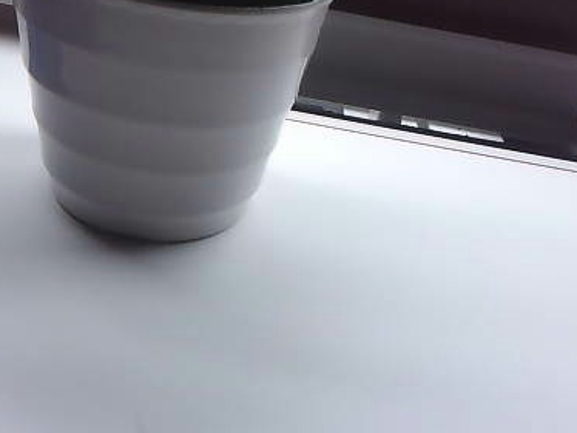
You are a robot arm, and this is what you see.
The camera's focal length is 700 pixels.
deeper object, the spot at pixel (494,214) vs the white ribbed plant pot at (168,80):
The spot at pixel (494,214)
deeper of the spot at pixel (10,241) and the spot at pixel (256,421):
The spot at pixel (10,241)
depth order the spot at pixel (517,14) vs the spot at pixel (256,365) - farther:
The spot at pixel (517,14)
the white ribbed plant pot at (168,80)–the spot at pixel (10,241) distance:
5 inches
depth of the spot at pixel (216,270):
14 inches
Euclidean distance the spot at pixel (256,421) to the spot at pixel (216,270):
4 inches
